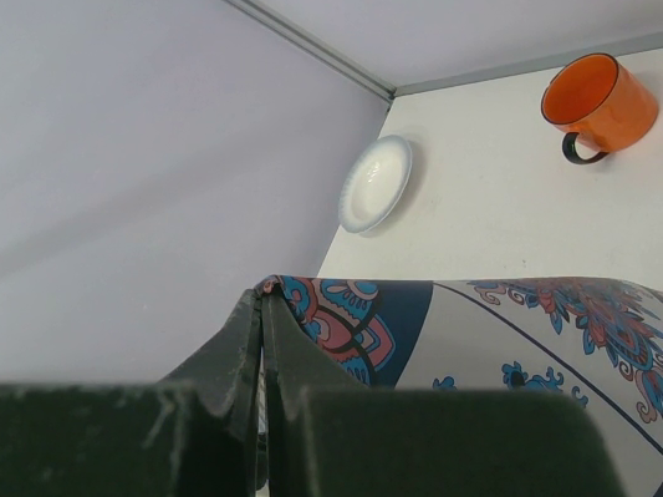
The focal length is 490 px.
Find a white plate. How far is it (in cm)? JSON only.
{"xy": [377, 179], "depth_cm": 98.0}
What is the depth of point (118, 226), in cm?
97.9
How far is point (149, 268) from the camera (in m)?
1.02
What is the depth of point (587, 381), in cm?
17.0
